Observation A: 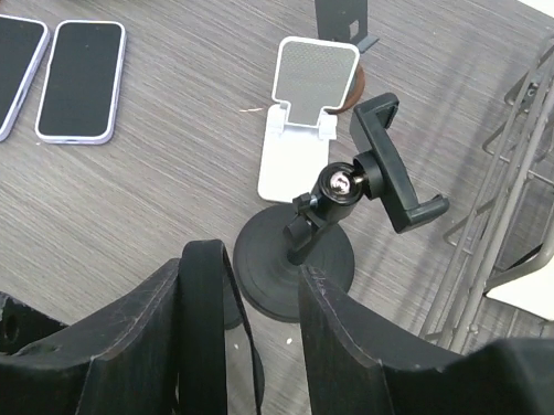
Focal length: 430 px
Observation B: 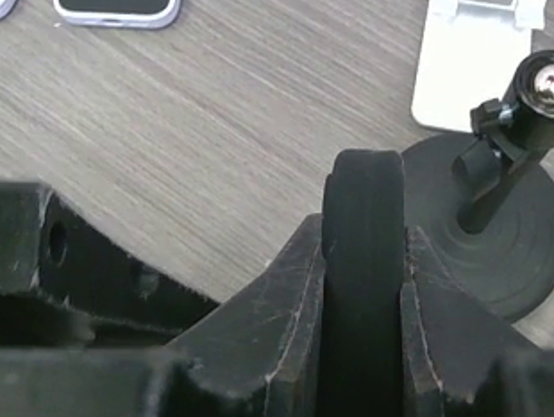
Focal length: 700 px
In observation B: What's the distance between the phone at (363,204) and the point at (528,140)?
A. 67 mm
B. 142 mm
B
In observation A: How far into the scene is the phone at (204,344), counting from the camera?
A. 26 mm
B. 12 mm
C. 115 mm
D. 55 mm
C
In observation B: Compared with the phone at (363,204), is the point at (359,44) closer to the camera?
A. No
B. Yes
A
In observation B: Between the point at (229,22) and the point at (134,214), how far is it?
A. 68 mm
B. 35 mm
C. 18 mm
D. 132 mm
D
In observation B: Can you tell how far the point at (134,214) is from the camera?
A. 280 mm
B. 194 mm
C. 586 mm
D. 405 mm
D
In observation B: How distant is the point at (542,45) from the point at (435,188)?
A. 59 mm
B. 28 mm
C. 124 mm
C
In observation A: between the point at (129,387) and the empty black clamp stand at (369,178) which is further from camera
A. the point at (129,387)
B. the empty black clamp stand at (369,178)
B
